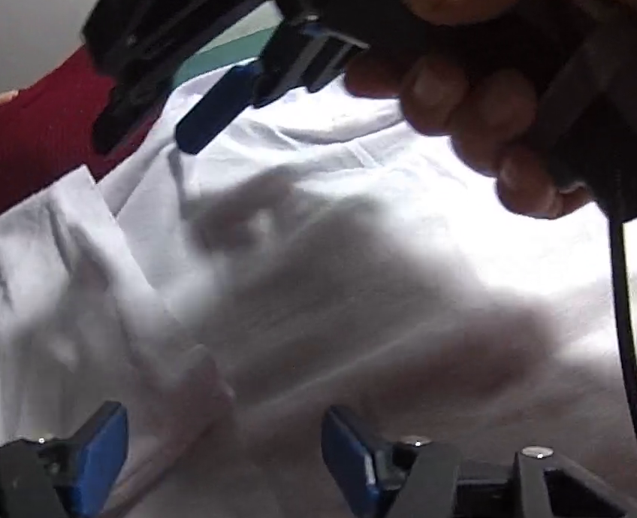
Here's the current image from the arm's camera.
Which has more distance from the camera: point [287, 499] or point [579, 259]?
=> Point [579, 259].
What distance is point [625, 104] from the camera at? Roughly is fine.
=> 12 cm.
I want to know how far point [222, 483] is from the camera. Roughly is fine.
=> 17 cm.
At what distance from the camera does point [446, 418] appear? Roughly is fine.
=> 18 cm.
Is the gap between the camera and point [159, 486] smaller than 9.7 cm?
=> No.
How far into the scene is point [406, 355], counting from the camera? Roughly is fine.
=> 19 cm.
